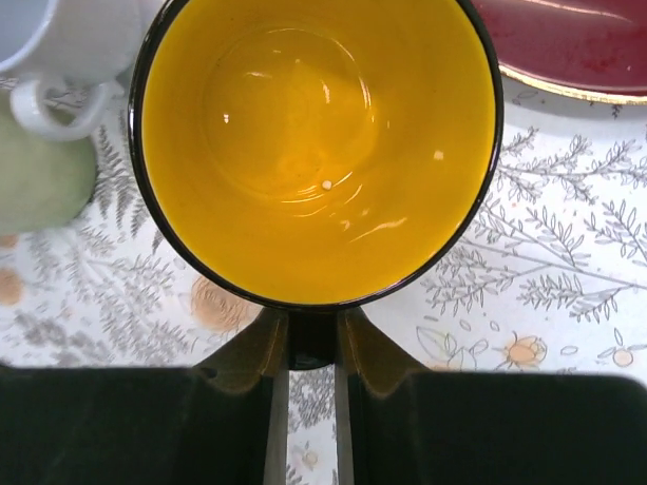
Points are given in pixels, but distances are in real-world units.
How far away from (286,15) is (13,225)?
21.5 centimetres

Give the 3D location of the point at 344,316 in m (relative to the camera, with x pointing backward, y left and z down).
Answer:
(-0.113, -0.006, 0.020)

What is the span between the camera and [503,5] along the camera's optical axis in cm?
20.7

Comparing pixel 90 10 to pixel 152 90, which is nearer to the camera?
pixel 152 90

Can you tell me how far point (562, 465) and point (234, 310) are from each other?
0.248 metres

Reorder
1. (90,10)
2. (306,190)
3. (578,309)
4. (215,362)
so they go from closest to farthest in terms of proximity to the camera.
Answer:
(215,362) < (306,190) < (90,10) < (578,309)

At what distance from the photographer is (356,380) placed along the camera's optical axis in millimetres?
71

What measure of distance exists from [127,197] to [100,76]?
0.078 meters

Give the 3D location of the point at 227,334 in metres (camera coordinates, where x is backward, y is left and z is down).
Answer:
(-0.268, 0.062, 0.060)

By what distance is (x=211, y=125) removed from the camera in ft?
0.420

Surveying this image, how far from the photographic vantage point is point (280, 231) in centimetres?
13.5

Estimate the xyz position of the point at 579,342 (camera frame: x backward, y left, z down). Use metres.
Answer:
(-0.220, -0.137, 0.053)

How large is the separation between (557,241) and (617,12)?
0.112 m

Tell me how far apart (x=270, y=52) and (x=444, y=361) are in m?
0.189

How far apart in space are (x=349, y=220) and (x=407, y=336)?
0.412 feet

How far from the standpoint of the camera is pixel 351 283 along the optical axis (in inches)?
4.66

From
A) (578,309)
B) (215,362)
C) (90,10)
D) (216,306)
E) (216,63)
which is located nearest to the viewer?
(215,362)

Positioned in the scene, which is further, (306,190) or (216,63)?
(306,190)

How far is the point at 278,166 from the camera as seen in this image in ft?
0.462

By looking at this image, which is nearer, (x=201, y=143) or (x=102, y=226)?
(x=201, y=143)

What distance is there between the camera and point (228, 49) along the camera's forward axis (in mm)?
118

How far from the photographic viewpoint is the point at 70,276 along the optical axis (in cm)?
29.2

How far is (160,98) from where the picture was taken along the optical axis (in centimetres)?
9.6
